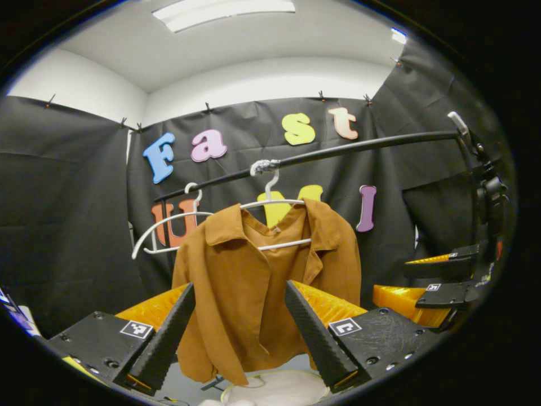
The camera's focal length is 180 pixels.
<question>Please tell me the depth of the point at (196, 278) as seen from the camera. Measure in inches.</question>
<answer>The depth is 10.4 inches.</answer>
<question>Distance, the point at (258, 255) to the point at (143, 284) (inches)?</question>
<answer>Estimated: 37.7 inches.</answer>
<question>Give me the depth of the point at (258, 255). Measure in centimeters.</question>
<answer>The depth is 29.9 centimeters.</answer>
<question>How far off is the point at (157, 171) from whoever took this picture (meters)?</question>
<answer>That's 0.932 meters.</answer>
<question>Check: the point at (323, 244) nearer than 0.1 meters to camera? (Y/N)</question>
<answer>N</answer>
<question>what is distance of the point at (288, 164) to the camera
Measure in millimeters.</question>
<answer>Looks like 327 millimeters.</answer>
